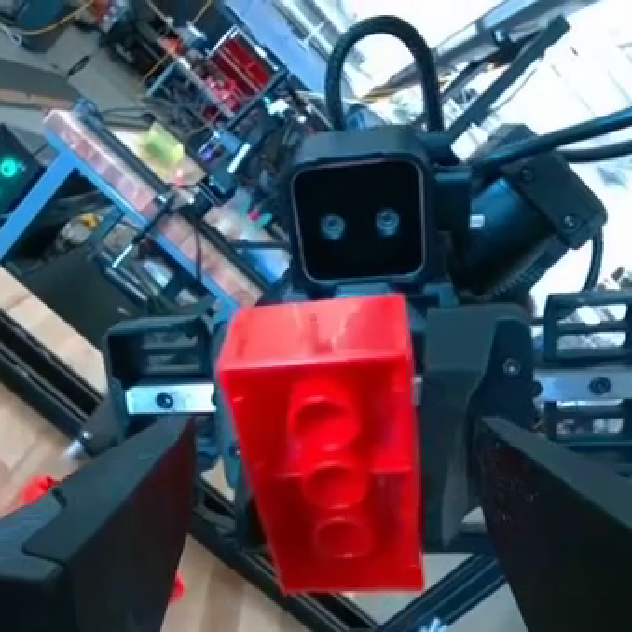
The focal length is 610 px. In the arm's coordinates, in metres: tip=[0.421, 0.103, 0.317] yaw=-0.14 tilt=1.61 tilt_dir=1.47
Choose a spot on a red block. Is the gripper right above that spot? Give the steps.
Red block: pixel (314, 364)
Spot straight below the gripper: (346, 446)
Gap right in the image ≈ -0.017 m
Gap up in the image ≈ -0.003 m
Image right, in the arm's axes = (cos(yaw), sin(yaw)) = (cos(-0.14), sin(-0.14)) = (0.990, -0.140)
Image up, in the arm's axes = (-sin(yaw), cos(yaw)) = (0.140, 0.990)
Move = gap right · image right + gap up · image up = -0.017 · (0.990, -0.140) + (-0.003) · (0.140, 0.990) = (-0.017, -0.001) m
New position = tip + move = (0.421, 0.103) + (-0.017, -0.001) = (0.404, 0.102) m
Distance to move = √((-0.017)² + (-0.001)²) = 0.017 m
Lined up (within 0.02 m)? 0.017 < 0.02, so yes
